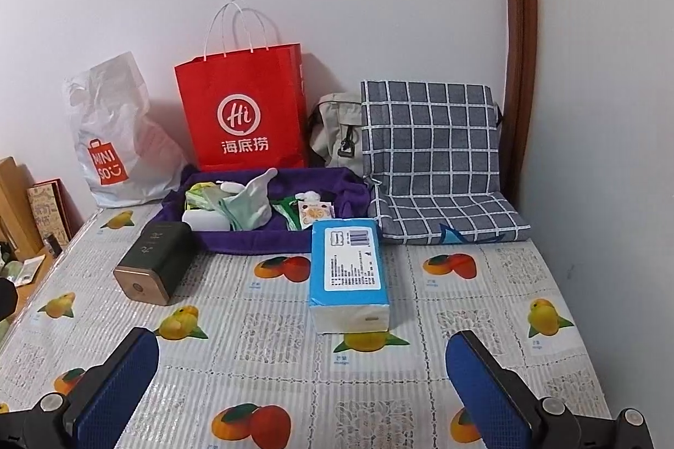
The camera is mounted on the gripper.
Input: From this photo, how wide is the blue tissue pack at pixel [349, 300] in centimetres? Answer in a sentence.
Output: A gripper closing on the blue tissue pack at pixel [349, 300] needs an opening of about 8.6 cm.
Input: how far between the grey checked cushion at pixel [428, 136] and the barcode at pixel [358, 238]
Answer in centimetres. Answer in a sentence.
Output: From the grey checked cushion at pixel [428, 136] to the barcode at pixel [358, 238] it is 26.2 cm.
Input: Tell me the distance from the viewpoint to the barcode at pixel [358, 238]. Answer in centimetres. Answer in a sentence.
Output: The barcode at pixel [358, 238] is at a depth of 44.3 cm.
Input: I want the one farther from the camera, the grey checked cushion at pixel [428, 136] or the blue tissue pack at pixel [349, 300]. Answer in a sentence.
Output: As for the grey checked cushion at pixel [428, 136] and the blue tissue pack at pixel [349, 300], the farther away is the grey checked cushion.
